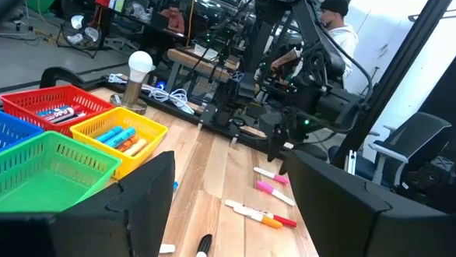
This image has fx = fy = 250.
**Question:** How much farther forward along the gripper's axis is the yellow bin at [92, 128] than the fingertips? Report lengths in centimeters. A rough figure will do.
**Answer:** Around 30 cm forward.

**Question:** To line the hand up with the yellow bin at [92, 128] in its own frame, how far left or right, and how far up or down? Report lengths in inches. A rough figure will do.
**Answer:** You'd move 8 in left and 4 in down.

